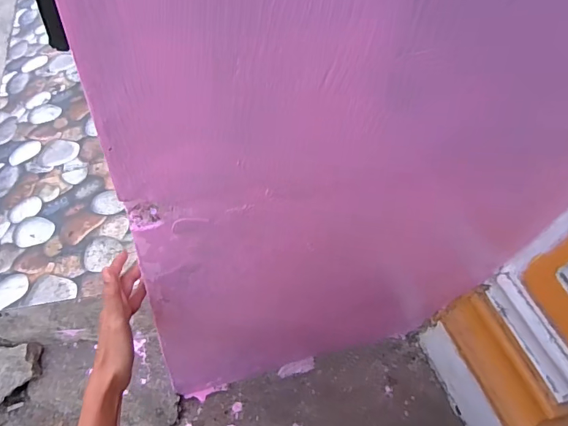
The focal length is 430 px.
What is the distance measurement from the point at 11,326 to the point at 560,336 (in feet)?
3.242

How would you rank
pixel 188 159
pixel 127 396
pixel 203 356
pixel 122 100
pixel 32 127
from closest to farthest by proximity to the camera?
pixel 122 100, pixel 188 159, pixel 203 356, pixel 127 396, pixel 32 127

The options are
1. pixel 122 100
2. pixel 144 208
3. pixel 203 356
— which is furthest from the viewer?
pixel 203 356

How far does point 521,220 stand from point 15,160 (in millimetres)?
1132

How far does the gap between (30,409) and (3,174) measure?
564mm

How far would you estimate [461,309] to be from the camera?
0.874 metres

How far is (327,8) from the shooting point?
277 millimetres

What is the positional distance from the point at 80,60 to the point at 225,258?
0.275 m

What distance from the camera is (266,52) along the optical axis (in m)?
0.288

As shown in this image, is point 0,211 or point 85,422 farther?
point 0,211

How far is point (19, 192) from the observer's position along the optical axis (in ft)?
3.213

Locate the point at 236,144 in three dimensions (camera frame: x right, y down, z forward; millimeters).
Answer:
(-41, -57, 352)

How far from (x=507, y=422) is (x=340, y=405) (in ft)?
0.962

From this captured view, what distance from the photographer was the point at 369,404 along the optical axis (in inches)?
35.49

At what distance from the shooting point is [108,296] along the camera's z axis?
414 millimetres

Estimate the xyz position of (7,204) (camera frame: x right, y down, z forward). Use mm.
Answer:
(-661, -20, 965)

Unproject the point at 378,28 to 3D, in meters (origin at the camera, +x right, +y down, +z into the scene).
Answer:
(0.065, -0.129, 0.303)

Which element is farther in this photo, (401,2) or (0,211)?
(0,211)

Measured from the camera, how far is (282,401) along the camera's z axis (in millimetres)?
886

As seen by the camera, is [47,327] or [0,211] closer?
[47,327]

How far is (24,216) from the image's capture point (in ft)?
3.078

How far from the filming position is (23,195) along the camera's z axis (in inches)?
38.28

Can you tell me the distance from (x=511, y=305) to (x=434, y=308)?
6.42 inches
